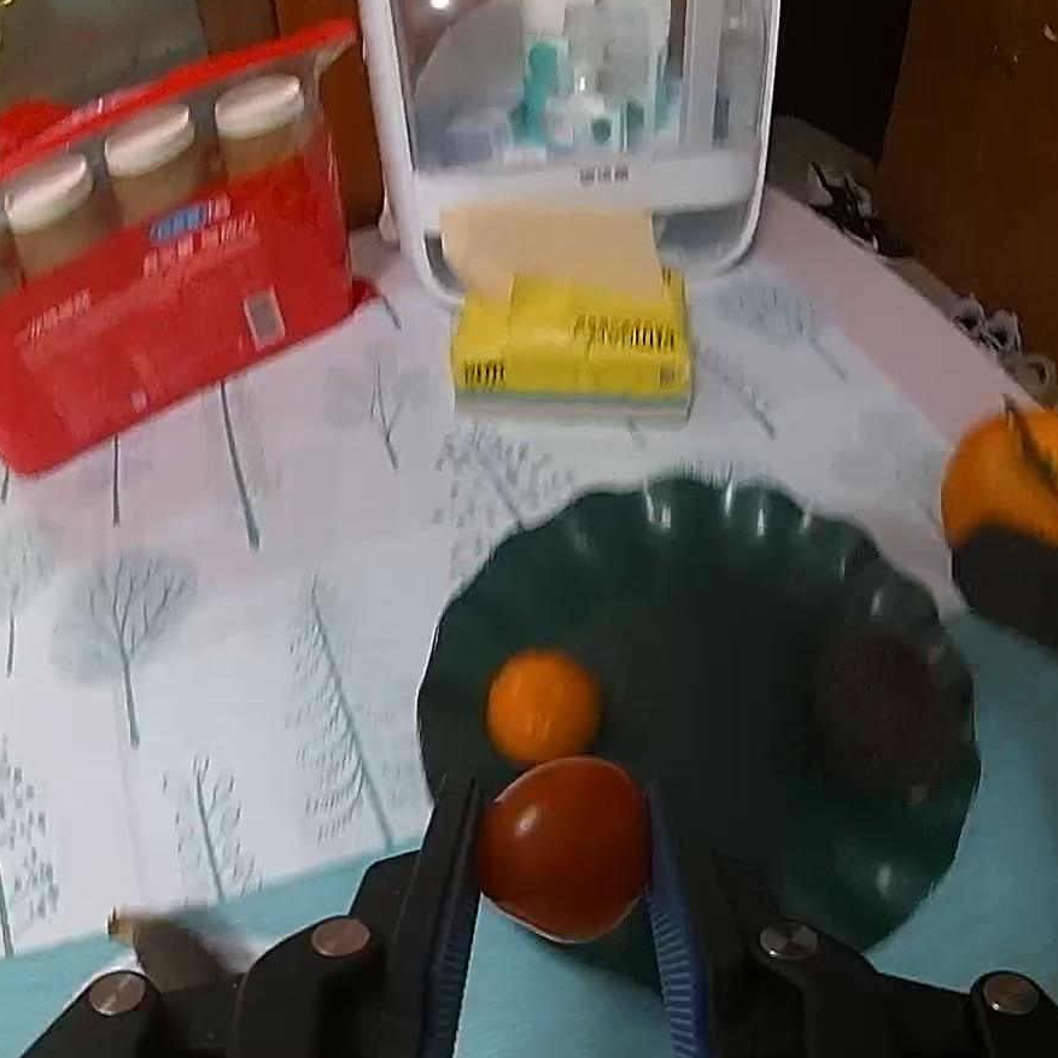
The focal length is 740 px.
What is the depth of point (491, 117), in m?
0.406
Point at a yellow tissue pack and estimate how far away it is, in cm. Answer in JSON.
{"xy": [557, 342], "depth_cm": 37.8}
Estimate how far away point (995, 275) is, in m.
1.541
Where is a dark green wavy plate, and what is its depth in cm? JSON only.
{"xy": [699, 597], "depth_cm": 34.2}
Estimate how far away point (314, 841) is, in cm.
29.2
